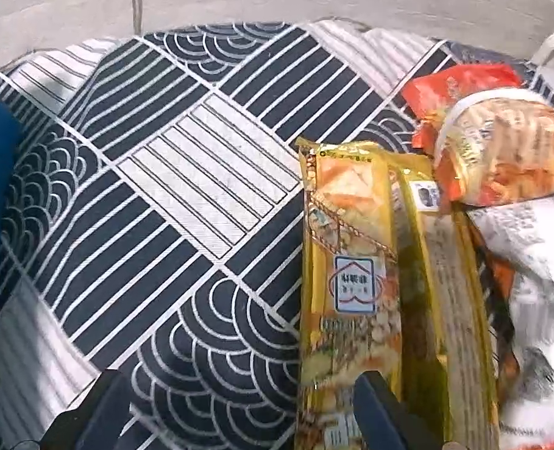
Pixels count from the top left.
Input: Find the distance between the patterned tablecloth at <180, 206> and the camera.
[a] 9.0 centimetres
[b] 17.5 centimetres
Output: [b]
Input: Is the white bag at <553, 327> nearer the camera than the point at <0, 131>, or is it the reverse?
[a] the white bag at <553, 327>
[b] the point at <0, 131>
Output: [a]
Input: The orange noodle-snack bag at <515, 151> is how far from the camera?
[a] 13.4 centimetres
[b] 6.8 centimetres
[c] 3.5 centimetres
Output: [a]
Input: How far back from the lens is the long yellow pack at <338, 291>?
[a] 6.2 centimetres
[b] 22.0 centimetres
[c] 14.5 centimetres
[d] 9.5 centimetres
Output: [c]
Input: Would you say the point at <236, 256> or the point at <180, 352> is farther from the camera?
[a] the point at <236, 256>
[b] the point at <180, 352>
Output: [a]
Input: how far away is the point at <296, 39> from the camera in this shot
[a] 21.5 centimetres
[b] 30.2 centimetres
[c] 42.4 centimetres
Output: [a]
Input: Of the point at <501, 286> and the point at <26, 103>, which sits deeper in the scene?
[a] the point at <501, 286>
[b] the point at <26, 103>
Output: [b]
Input: dist the long yellow pack at <338, 291> to the orange noodle-snack bag at <515, 151>?
[a] 6.7 centimetres
[b] 9.8 centimetres
[c] 3.1 centimetres
[d] 4.6 centimetres
Output: [b]
